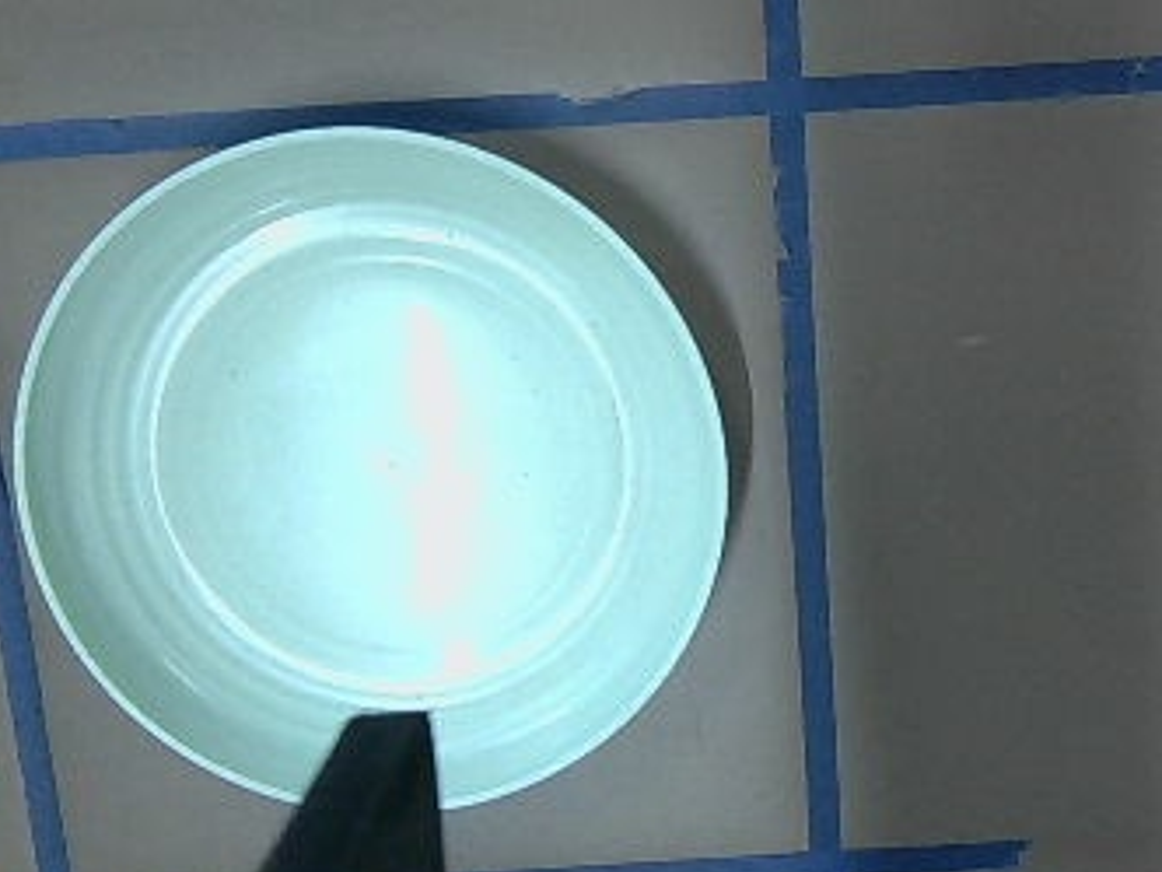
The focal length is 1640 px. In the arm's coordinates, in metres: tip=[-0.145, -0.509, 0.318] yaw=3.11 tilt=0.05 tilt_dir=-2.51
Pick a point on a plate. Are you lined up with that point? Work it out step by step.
Plate: at (372, 446)
Spot straight below the gripper: (835, 294)
Offset right in the picture ~ -0.135 m
Offset up in the picture ~ -0.041 m
Picture right, in the arm's axes = (cos(yaw), sin(yaw)) = (cos(3.11), sin(3.11)) = (-1.000, 0.032)
Picture up, in the arm's axes = (-sin(yaw), cos(yaw)) = (-0.032, -1.000)
Move = offset right * picture right + offset up * picture up = -0.135 * (-1.000, 0.032) + (-0.041) * (-0.032, -1.000) = (0.136, 0.037) m
New position = tip + move = (-0.145, -0.509) + (0.136, 0.037) = (-0.009, -0.472) m
Length of the move = sqrt(0.136**2 + 0.037**2) = 0.141 m
Lined up (within 0.02 m)? 0.141 >= 0.02, so no
